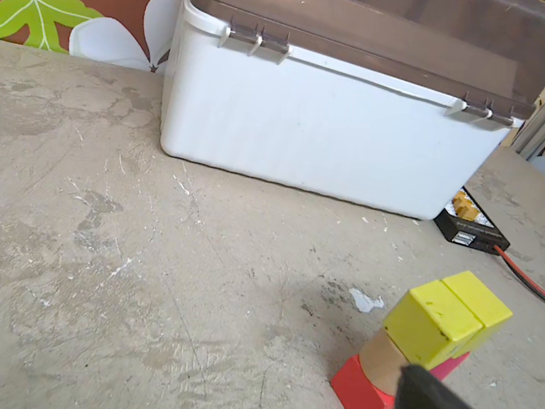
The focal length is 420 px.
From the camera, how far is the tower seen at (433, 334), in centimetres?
Roughly 24.2 cm.
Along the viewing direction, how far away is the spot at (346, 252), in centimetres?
Depth: 41.0 cm.
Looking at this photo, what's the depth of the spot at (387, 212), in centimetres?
49.5 cm.
